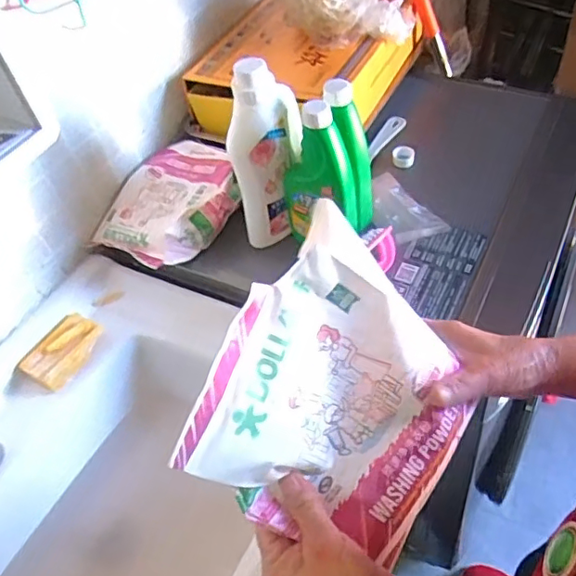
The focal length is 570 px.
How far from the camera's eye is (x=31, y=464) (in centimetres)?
73.6

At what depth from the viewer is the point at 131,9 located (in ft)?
2.74

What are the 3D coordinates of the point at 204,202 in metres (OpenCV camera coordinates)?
(-0.109, -0.114, 0.783)

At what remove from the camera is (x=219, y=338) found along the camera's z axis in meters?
0.79

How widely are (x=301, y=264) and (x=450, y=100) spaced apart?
81.2cm

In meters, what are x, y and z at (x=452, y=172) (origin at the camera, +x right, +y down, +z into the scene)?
(0.348, -0.244, 1.163)

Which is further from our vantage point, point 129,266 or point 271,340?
point 129,266

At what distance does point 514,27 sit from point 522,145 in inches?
44.46

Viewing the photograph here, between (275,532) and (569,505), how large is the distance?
1.17 m

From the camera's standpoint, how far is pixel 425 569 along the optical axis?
4.030 feet

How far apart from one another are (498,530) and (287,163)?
3.496 feet

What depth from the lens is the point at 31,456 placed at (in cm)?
73.8

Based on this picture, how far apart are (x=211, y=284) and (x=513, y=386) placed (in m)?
0.47

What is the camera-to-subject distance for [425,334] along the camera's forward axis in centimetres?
42.4

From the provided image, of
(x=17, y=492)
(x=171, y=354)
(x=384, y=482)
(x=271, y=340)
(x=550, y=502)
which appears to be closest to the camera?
(x=271, y=340)

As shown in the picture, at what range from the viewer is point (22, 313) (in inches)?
31.26

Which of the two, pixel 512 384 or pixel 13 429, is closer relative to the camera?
pixel 512 384

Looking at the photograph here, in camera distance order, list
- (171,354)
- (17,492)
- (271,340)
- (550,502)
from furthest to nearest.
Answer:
(550,502) → (171,354) → (17,492) → (271,340)

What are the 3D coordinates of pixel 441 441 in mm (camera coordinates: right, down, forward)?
(114, 113, 408)

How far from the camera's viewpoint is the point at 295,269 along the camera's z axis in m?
0.37

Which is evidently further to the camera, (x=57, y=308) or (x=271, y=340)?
(x=57, y=308)

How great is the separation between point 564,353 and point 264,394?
0.803 feet

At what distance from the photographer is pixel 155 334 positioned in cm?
80.8
